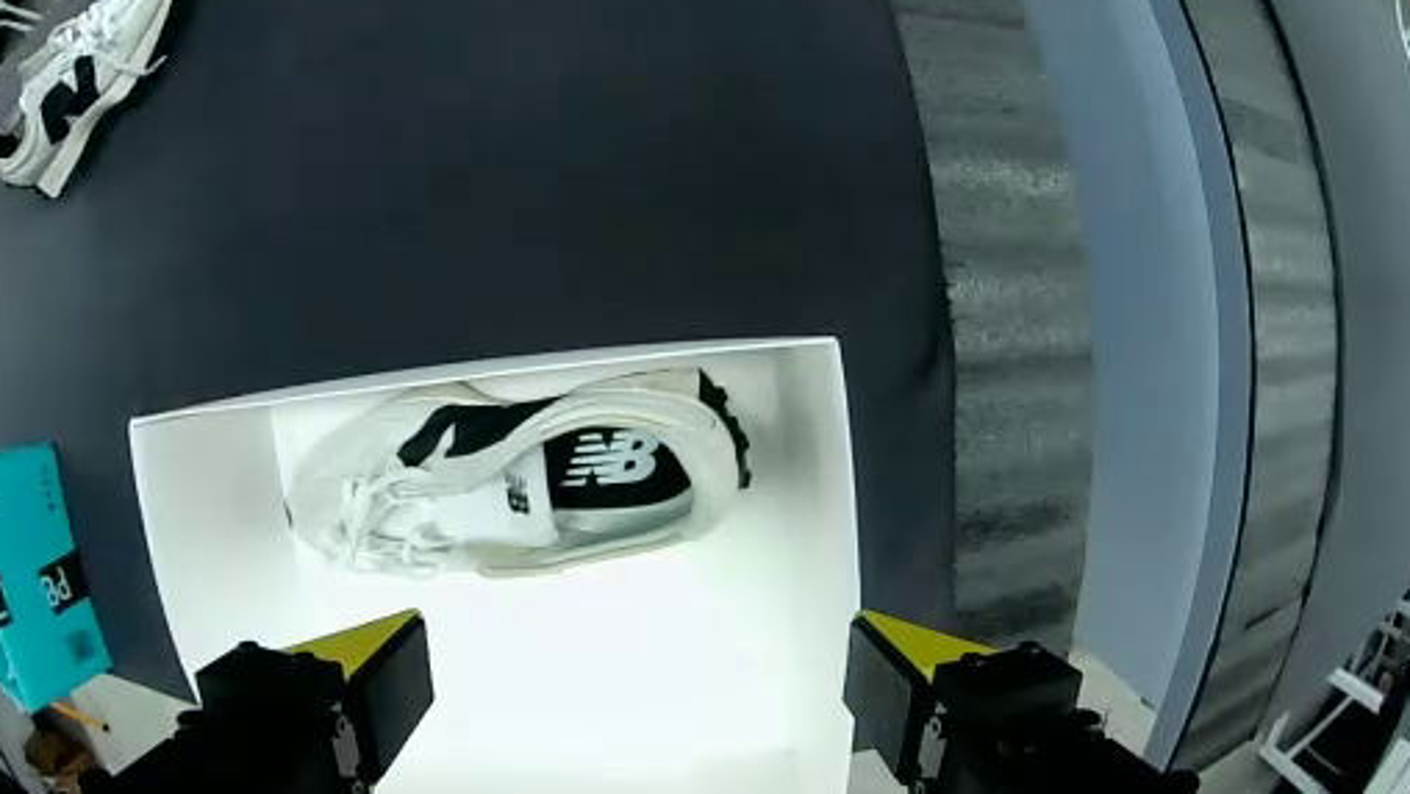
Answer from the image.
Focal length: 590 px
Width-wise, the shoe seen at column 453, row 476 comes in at 4 inches.
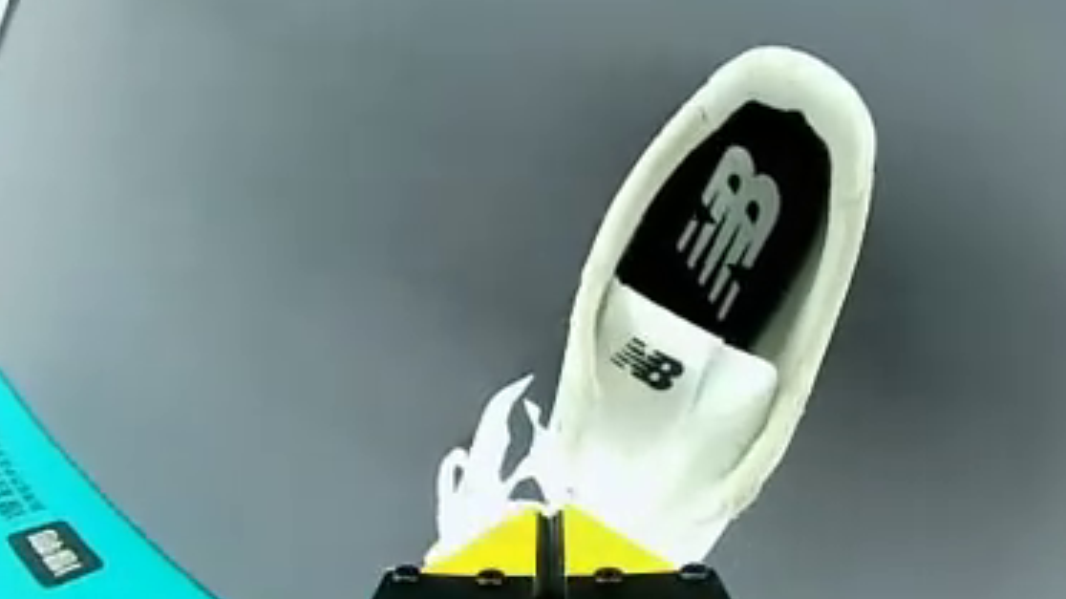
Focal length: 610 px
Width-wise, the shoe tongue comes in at 2 inches.
